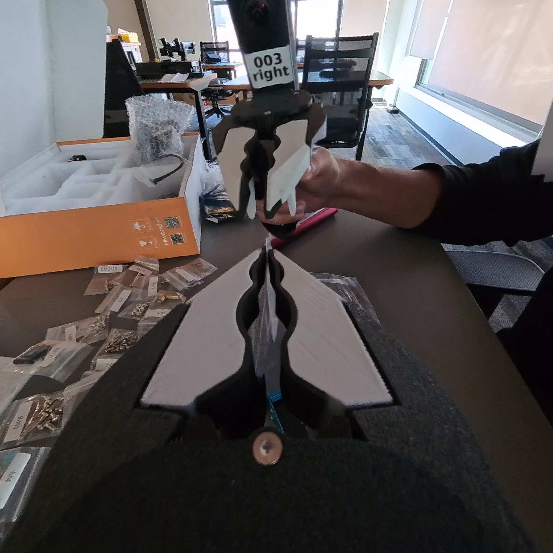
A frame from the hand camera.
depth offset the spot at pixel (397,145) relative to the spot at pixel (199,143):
2.674 meters
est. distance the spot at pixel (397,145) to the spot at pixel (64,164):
3.556 meters
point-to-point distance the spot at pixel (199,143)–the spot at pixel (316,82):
1.732 meters
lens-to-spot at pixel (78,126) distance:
0.518 meters
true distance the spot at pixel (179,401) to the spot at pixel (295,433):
0.169 meters
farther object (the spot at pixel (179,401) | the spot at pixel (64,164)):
the spot at pixel (64,164)
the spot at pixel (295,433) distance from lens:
0.202 meters
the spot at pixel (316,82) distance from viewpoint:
1.824 meters
